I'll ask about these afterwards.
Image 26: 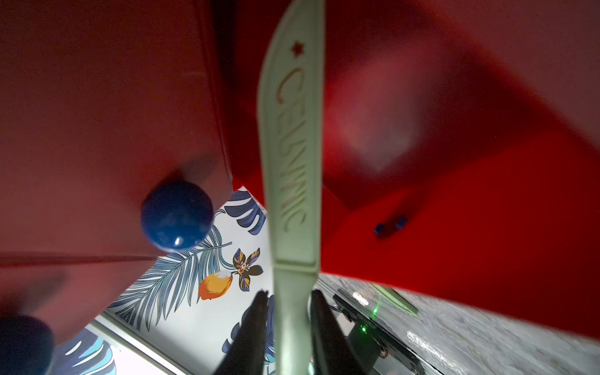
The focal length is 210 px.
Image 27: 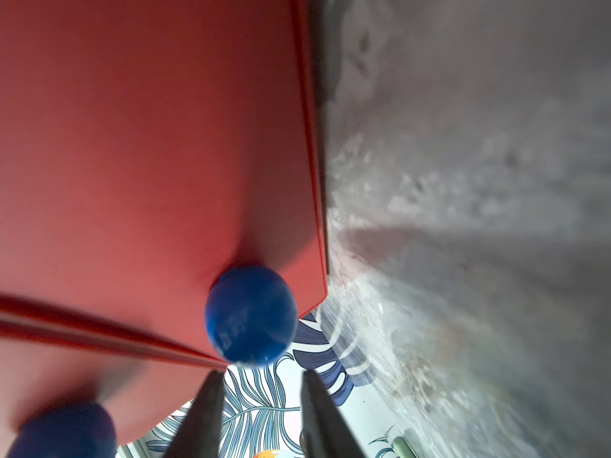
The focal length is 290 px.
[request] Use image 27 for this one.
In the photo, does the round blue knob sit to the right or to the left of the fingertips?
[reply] Left
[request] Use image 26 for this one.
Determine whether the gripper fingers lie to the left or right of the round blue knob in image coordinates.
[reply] Right
